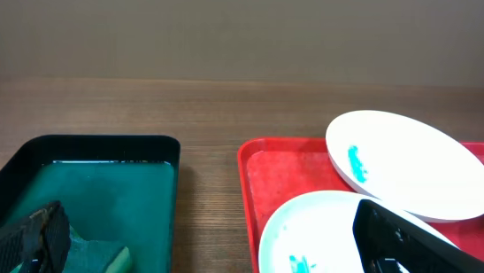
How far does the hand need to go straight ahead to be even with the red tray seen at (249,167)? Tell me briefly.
The red tray seen at (249,167): 9.1 inches.
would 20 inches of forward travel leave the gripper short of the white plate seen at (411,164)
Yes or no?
No
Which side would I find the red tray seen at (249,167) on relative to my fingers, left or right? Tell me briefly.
Right, no doubt.
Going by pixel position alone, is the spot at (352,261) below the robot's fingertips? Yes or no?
Yes.
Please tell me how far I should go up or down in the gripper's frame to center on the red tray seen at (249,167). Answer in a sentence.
The gripper's vertical error to the red tray seen at (249,167), expressed in its own frame, is 6.0 inches down.
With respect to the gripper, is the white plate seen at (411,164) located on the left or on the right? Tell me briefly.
The white plate seen at (411,164)? right.
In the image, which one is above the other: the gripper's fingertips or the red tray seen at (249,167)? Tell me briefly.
The red tray seen at (249,167) appears above the gripper's fingertips in the image.
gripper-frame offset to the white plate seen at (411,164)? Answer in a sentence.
Go 10.4 inches right, 6.0 inches down and 9.4 inches forward.
